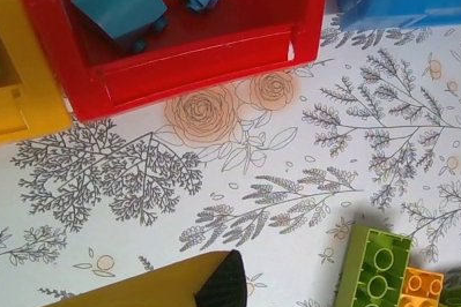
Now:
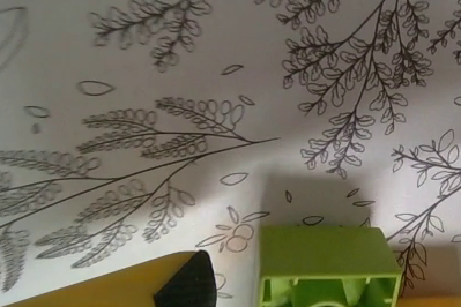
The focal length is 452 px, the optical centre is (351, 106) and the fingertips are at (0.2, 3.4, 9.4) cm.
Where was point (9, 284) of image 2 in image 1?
[254, 236]
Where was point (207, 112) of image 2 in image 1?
[342, 175]
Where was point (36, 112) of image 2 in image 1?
[289, 164]
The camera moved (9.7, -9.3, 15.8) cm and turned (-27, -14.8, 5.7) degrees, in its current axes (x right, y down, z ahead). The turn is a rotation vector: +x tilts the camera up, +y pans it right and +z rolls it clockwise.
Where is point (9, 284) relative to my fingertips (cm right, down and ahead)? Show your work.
In image 1: (254, 236)
Lens distortion: small
Without the rotation = (254, 236) rotated by (27, 14.8, -5.7) degrees = (377, 20)
Shift in x = 377 - 9 = 368 px
Pixels from centre = 377 - 351 = 26 px
Depth = (focal length × move right - pixels from centre × move ahead) / shift = (452 × 9.7 - 26 × 15.8) / 368 = (4384.4 - 410.8) / 368 = 3973.6 / 368 = 10.8 cm
Right of the camera = (x - centre x) × depth / focal length = (9 - 351) × 10.8 / 452 = -8.2 cm
Down from the camera = (y - centre y) × depth / focal length = (284 - 106) × 10.8 / 452 = 4.3 cm
From the fingertips = (right, down, depth) - fingertips = (-8.2, 4.3, 10.8) - (0.2, 3.4, 9.4) = (-8.4, 0.9, 1.4) cm
Between the fingers? no
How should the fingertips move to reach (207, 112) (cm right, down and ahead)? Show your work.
In image 1: (342, 175)
Lens distortion: small
Without the rotation = (342, 175) rotated by (27, 14.8, -5.7) degrees = (461, -52)
Shift in x = 461 - 207 = 254 px
Pixels from centre = 461 - 351 = 110 px
Depth = (focal length × move right - pixels from centre × move ahead) / shift = (452 × 9.7 - 110 × 15.8) / 254 = (4384.4 - 1738) / 254 = 2646.4 / 254 = 10.4 cm
Right of the camera = (x - centre x) × depth / focal length = (207 - 351) × 10.4 / 452 = -3.3 cm
Down from the camera = (y - centre y) × depth / focal length = (112 - 106) × 10.4 / 452 = 0.1 cm
From the fingertips = (right, down, depth) - fingertips = (-3.3, 0.1, 10.4) - (0.2, 3.4, 9.4) = (-3.5, -3.3, 1.0) cm
Between the fingers? no
